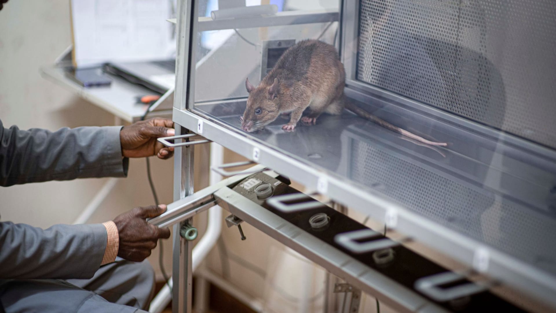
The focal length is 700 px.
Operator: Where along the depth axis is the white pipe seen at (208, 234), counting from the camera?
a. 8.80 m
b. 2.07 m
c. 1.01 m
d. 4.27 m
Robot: b
